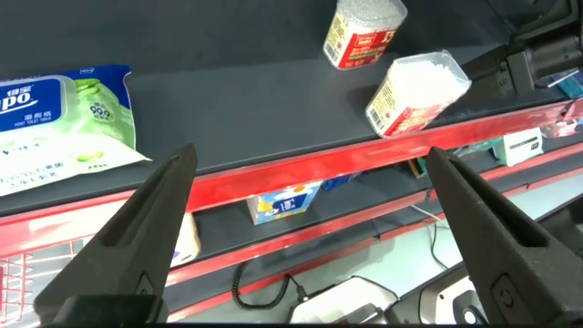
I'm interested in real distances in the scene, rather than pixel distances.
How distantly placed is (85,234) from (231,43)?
287mm

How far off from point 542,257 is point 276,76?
0.360 meters

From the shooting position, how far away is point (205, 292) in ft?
3.323

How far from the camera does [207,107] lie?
13.86 inches

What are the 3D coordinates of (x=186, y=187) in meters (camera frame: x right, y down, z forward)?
(-0.043, 0.007, 0.120)

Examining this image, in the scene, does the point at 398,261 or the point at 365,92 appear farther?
the point at 398,261

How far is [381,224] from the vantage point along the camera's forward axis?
3.956 ft

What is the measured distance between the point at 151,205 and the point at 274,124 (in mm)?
273

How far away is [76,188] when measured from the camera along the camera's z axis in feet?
0.921

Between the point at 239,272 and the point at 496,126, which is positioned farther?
the point at 239,272

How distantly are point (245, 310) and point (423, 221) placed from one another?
0.800 meters

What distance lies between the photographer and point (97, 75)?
29.2 centimetres

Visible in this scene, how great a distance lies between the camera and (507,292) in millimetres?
81

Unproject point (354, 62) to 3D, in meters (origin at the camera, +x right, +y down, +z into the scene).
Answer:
(0.085, -0.150, 0.423)

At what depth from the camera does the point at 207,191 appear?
0.321m

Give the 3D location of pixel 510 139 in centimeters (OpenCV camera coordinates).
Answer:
(69.0, -9.4, 96.4)

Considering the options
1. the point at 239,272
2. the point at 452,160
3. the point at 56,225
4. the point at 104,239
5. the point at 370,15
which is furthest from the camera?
the point at 239,272

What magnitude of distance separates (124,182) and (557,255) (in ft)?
1.039

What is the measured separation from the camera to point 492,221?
3.47 inches

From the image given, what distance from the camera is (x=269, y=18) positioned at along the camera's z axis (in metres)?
0.445

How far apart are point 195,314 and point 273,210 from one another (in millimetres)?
674

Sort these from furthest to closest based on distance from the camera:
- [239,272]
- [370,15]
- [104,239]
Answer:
[239,272] > [370,15] > [104,239]

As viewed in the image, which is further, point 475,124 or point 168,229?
point 475,124
